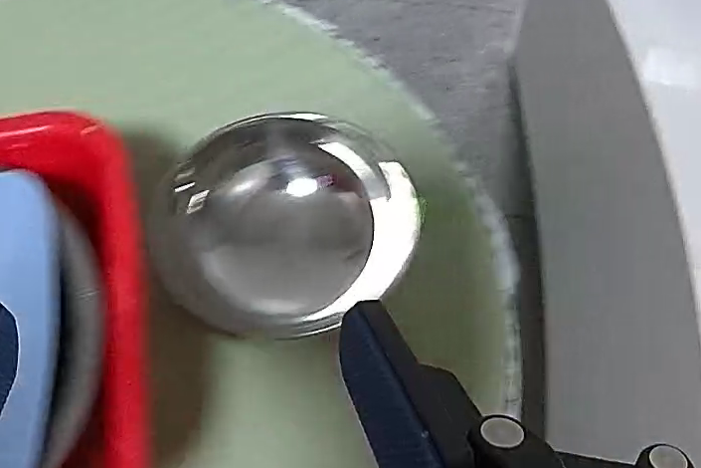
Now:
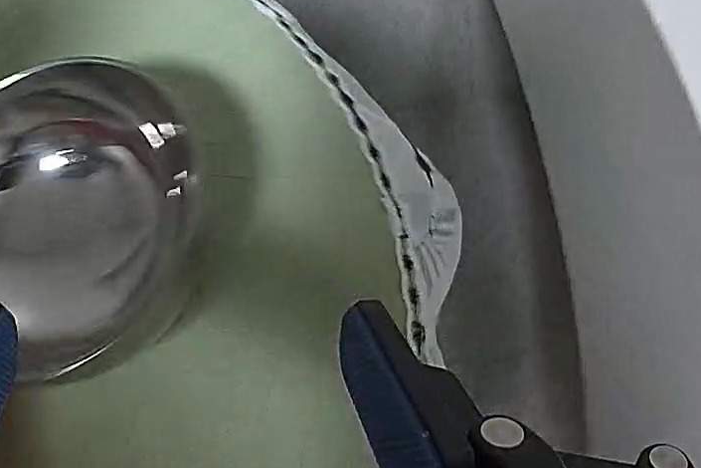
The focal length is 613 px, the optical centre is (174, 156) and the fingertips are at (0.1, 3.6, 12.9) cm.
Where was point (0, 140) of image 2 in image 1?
[261, 163]
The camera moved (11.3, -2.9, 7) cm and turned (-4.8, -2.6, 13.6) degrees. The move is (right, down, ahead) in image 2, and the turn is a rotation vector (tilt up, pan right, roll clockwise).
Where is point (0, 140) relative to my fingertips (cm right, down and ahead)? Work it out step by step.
Same point in image 1: (261, 163)
Lens distortion: small
Corrected for the turn = (261, 163) rotated by (4.8, 2.6, -13.6) degrees = (283, 88)
Disparity in x = 283 - 0 = 283 px
Pixels from centre = 283 - 174 = 109 px
Depth = (focal length * move right - pixels from centre * move ahead) / disparity = (613 * 11.3 - 109 * 7) / 283 = (6926.9 - 763) / 283 = 6163.9 / 283 = 21.8 cm
Right of the camera ≈ -6.4 cm
Down from the camera ≈ -0.6 cm
From the fingertips = (right, down, depth) - fingertips = (-6.4, -0.6, 21.8) - (0.1, 3.6, 12.9) = (-6.5, -4.2, 8.9) cm
Would closing now pinch that exact spot? no
